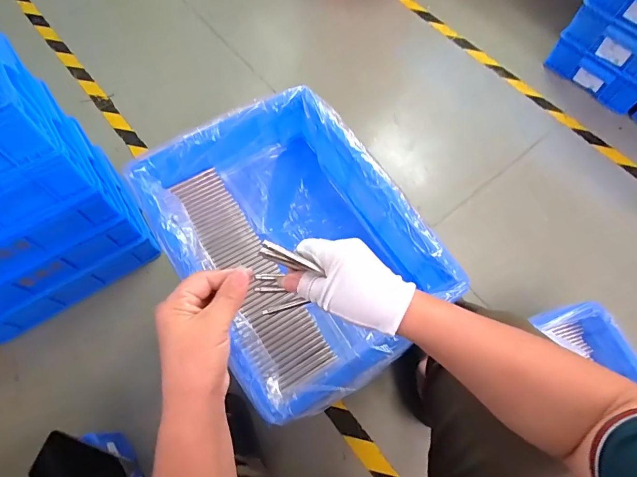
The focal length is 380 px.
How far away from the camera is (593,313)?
0.782m

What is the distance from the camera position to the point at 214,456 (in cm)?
29.9

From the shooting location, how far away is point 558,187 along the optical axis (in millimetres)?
1048

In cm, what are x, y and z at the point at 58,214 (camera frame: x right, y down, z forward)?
(-45.0, -4.1, 65.2)

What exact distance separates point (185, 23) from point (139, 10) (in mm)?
119

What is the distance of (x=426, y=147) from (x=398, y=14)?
592mm

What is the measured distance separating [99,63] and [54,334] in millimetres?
765

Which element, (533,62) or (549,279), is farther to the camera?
(533,62)

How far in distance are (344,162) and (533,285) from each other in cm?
71.9

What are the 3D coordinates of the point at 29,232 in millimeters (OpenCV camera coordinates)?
(-500, -11, 654)

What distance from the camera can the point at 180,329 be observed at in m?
0.308

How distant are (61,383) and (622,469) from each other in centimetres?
95.3

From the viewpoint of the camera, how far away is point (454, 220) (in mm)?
1008

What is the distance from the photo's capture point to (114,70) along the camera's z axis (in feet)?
3.526

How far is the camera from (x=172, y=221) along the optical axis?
49.7cm

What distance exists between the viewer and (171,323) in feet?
1.014

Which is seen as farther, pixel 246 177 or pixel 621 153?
pixel 621 153

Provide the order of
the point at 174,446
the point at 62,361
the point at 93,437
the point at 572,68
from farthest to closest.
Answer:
the point at 572,68 → the point at 62,361 → the point at 93,437 → the point at 174,446

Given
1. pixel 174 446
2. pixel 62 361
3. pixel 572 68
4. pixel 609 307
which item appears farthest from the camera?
pixel 572 68

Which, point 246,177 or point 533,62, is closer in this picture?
point 246,177

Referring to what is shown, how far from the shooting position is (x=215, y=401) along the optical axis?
0.304m

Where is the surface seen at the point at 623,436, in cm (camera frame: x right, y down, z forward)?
(22.1, 14.4, 27.4)

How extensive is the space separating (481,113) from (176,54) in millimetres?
886
